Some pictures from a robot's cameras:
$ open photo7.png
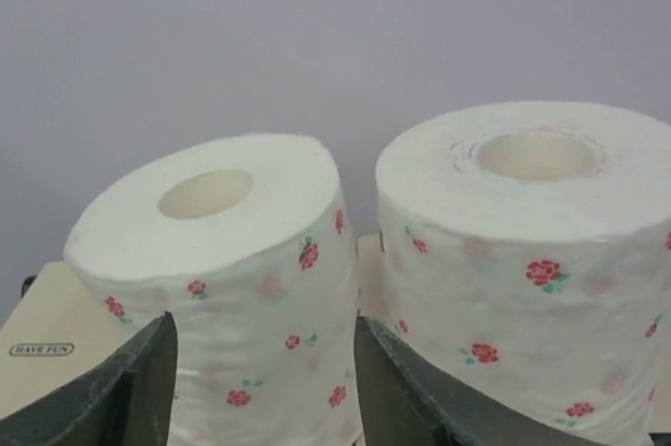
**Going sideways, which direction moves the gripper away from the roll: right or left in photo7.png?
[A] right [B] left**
B

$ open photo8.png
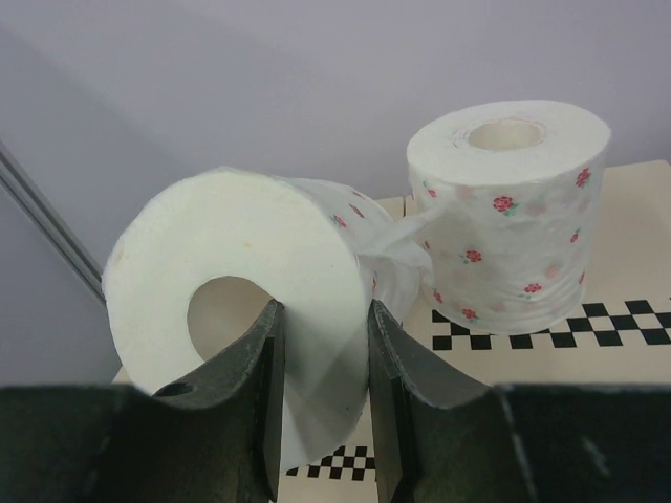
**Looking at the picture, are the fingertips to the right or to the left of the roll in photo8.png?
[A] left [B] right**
A

